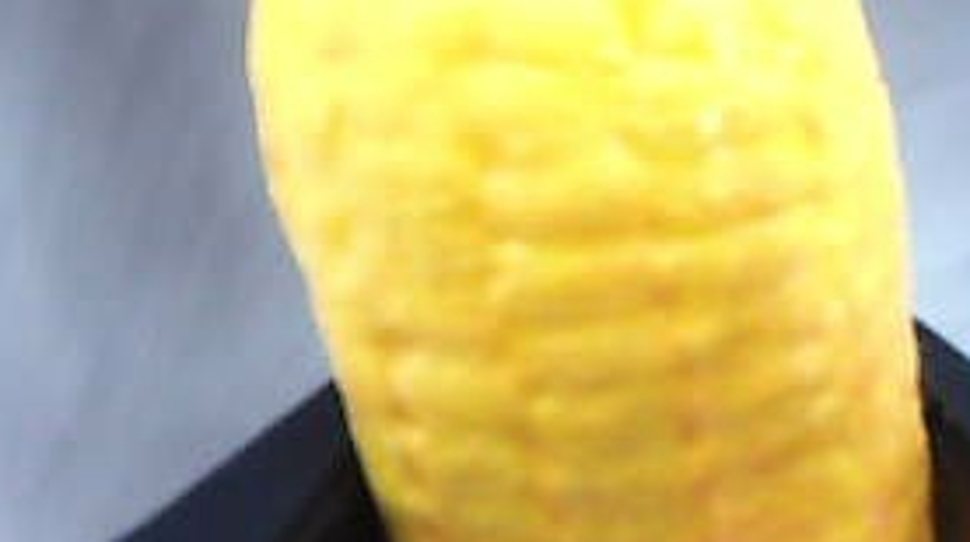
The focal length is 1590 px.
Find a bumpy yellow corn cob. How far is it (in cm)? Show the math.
Position in the image: (600, 295)
Opposite edges: (329, 357), (907, 290)
Apparent size = sqrt((907 - 329)^2 + (357 - 290)^2) = 582 px
Actual size ≈ 3.9 cm
Distance from the camera = focal length * actual size / apparent size = 1590 * 3.9 / 582 = 10.7 cm
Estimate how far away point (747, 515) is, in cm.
10.4
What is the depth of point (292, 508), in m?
0.109
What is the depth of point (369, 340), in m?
0.102
